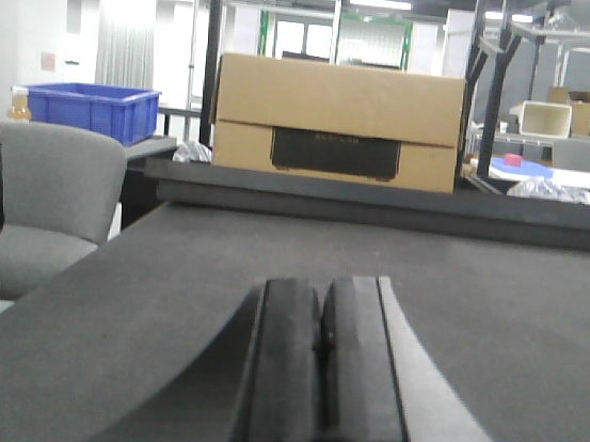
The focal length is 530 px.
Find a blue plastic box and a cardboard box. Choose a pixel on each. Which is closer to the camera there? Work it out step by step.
Blue plastic box: at (122, 113), depth: about 142.8 cm
Cardboard box: at (353, 124), depth: about 92.9 cm
Depths: 92.9 < 142.8
Answer: cardboard box
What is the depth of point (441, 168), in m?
0.943
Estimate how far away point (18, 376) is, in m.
0.413
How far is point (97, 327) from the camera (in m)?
0.501
